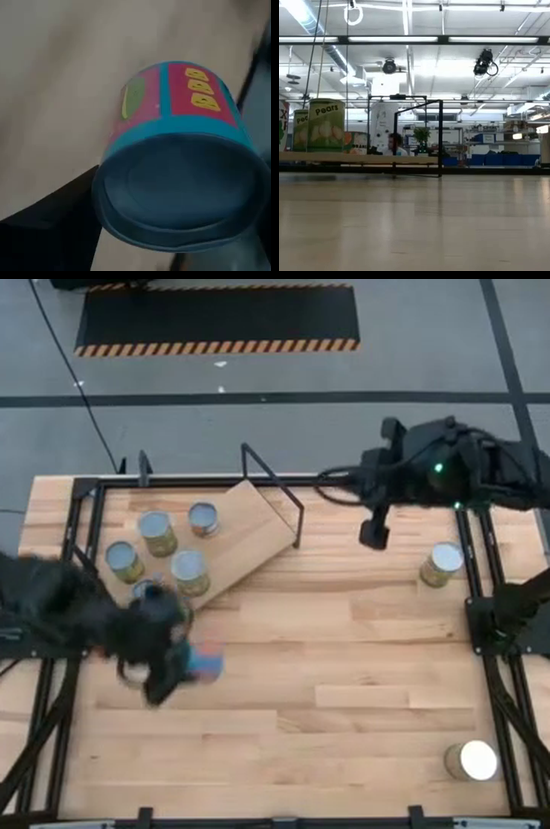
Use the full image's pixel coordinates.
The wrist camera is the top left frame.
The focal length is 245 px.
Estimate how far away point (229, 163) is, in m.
0.086
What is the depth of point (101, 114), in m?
0.377
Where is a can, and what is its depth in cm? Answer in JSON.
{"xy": [178, 150], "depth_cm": 8.5}
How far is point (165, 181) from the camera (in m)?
0.093
